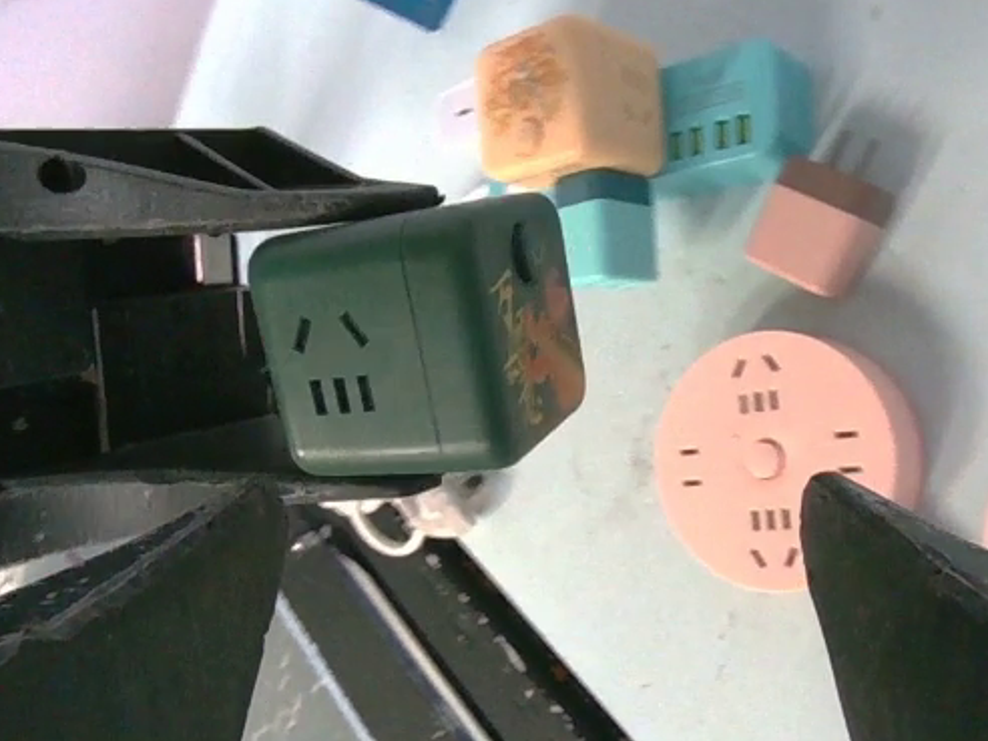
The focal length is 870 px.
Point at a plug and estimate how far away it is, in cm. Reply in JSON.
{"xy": [824, 213], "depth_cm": 32.5}
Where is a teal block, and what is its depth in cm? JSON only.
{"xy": [735, 93], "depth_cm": 34.8}
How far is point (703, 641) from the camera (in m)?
0.38
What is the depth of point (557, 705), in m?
0.43
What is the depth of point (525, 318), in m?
0.18
